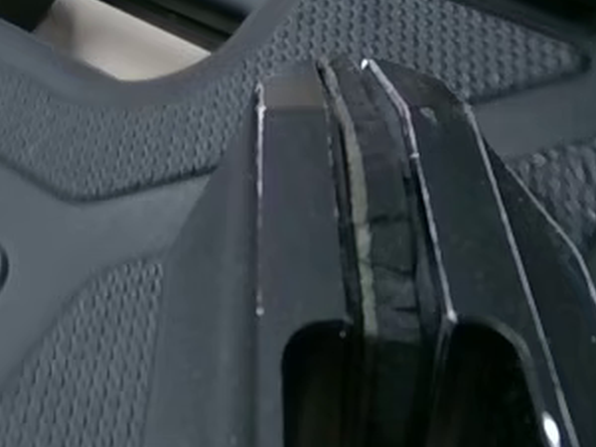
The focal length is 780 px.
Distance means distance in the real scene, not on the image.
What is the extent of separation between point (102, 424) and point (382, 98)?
51mm

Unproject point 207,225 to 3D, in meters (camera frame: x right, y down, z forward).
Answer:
(-0.008, 0.000, 0.067)

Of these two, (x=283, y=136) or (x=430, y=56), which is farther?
(x=430, y=56)

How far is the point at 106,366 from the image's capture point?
0.099m

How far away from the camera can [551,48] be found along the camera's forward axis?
113mm

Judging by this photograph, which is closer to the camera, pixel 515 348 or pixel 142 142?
pixel 515 348

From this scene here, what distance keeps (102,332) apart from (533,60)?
0.234 feet

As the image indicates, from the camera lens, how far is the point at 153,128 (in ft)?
0.394

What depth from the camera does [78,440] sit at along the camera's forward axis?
0.317ft

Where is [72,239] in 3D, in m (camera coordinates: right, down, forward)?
(-0.032, 0.002, 0.113)

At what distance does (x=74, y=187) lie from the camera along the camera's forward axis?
0.118 m

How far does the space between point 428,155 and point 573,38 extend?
57 millimetres

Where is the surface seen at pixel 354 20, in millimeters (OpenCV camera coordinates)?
(9, -32, 122)

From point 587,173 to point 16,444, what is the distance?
81 mm

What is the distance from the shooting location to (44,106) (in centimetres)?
12.7

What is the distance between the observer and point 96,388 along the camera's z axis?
0.099 meters

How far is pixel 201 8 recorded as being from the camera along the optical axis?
0.539 ft

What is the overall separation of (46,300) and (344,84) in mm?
52

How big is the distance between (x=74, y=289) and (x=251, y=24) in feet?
0.167

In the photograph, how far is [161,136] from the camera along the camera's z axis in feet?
0.389
